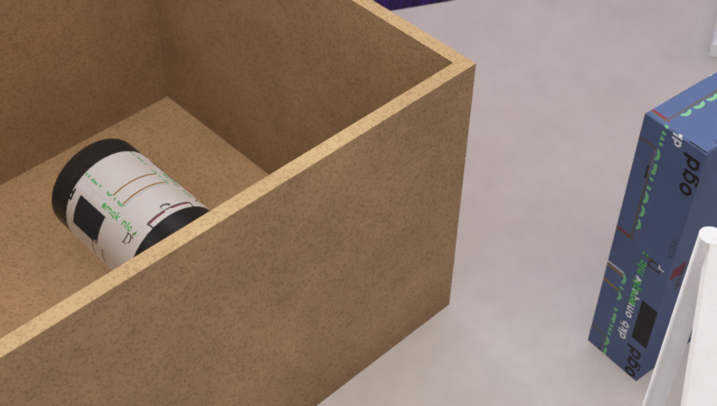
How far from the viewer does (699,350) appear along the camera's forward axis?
341 mm

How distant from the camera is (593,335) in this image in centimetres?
61.1

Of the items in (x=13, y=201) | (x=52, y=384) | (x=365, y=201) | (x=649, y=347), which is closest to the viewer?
(x=52, y=384)

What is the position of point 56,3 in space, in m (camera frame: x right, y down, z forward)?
(-0.175, -0.115, 0.651)

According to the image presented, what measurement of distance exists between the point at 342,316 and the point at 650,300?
15.3cm

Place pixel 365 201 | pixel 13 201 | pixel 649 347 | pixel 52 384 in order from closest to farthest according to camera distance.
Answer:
pixel 52 384 → pixel 365 201 → pixel 649 347 → pixel 13 201

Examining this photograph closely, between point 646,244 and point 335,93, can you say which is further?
point 335,93

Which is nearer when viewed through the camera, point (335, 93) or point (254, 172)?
point (335, 93)

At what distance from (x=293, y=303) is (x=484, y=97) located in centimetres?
30.2

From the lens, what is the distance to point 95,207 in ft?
2.00

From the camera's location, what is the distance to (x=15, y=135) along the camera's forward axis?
0.68m

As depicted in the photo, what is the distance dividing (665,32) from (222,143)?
0.34 metres

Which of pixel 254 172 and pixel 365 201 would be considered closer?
pixel 365 201

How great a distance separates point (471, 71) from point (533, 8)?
34.6cm

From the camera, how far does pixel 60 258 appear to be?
25.65 inches

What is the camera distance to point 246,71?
0.66 m

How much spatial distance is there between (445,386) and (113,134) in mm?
282

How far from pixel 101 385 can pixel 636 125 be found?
436 millimetres

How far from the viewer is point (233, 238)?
0.45 m

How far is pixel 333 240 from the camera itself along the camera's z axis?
0.51 meters

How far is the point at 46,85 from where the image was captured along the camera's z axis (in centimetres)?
67.7

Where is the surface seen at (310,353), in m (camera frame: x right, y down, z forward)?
(-0.023, 0.074, 0.551)

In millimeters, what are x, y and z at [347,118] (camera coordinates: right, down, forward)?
(-6, -45, 605)
